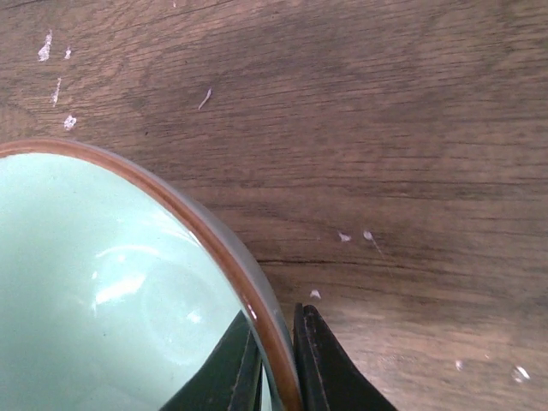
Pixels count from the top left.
How much farther than the surface at 237,322 is the surface at 381,284 from the camera? The surface at 381,284 is farther by 4.0 cm.
Please estimate how far the surface at 411,63 lies from the surface at 237,322. Just about 10.5 cm.
So is the surface at 40,303 further from the camera than 20 cm, would you say? (Y/N) N
which one closer to camera, the surface at 516,225 or the surface at 235,185? The surface at 516,225 is closer to the camera.
From the camera, how far is the surface at 247,181? Around 13.9 cm.
If I'm looking through this camera, how far away is the surface at 411,63? 11.8 cm.
I'm wondering how far the surface at 516,225 is from the surface at 247,181. Approximately 9.7 cm.
